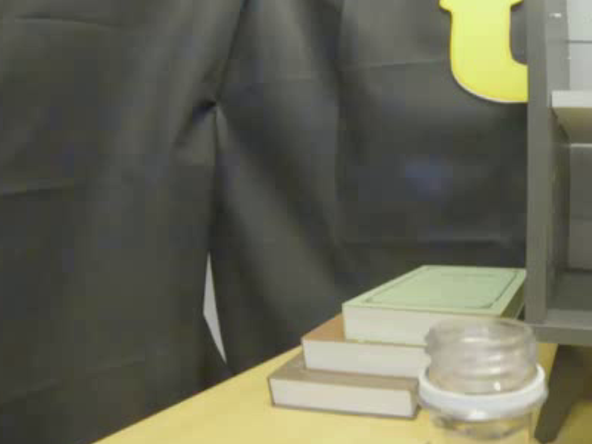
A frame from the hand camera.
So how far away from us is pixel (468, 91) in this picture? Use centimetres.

Approximately 84.6 centimetres.

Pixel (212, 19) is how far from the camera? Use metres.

Approximately 1.125 metres.

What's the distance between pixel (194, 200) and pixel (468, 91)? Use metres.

Approximately 0.645 metres.

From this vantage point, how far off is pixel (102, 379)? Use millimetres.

Approximately 867 millimetres.

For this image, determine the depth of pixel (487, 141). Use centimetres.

Approximately 83.0 centimetres.

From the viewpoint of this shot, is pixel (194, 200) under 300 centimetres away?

Yep.

